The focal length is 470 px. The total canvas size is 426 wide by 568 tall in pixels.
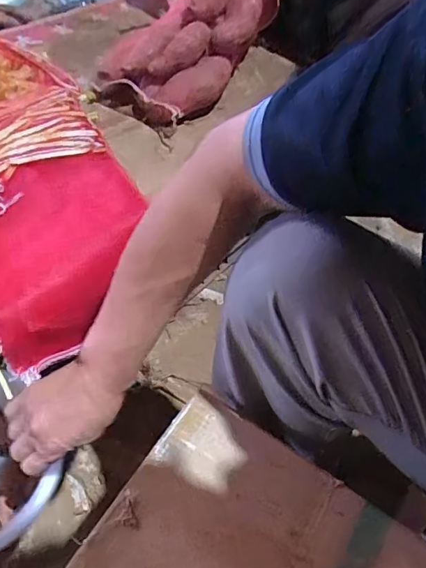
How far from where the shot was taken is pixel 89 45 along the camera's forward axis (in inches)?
32.94

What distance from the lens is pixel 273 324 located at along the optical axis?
13.79 inches

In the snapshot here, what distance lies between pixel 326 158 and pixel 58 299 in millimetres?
317

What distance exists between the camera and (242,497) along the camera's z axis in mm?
385

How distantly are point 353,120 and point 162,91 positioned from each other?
458 millimetres

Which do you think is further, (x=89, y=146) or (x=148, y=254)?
(x=89, y=146)

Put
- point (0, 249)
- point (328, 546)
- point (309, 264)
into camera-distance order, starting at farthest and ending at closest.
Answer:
point (0, 249)
point (328, 546)
point (309, 264)

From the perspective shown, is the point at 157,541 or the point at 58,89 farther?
the point at 58,89

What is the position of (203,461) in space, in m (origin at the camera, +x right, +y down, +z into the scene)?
(-0.009, 0.155, 0.397)

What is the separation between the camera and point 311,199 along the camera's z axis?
0.33 meters

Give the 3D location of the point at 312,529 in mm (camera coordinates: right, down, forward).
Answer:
(83, 206, 383)

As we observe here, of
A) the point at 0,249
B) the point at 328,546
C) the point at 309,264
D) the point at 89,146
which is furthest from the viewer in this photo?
the point at 89,146

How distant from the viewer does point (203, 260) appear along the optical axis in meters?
0.42

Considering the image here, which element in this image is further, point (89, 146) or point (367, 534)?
point (89, 146)

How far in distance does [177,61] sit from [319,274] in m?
0.47

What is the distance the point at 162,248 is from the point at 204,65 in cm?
43.4

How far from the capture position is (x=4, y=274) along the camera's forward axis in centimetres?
47.7

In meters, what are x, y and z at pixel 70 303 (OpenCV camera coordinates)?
(-0.157, 0.021, 0.504)

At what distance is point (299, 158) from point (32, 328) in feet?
1.01

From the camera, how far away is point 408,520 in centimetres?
65.0

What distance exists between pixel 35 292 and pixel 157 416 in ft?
1.12

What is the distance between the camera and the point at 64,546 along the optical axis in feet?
1.99

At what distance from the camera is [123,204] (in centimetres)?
56.4
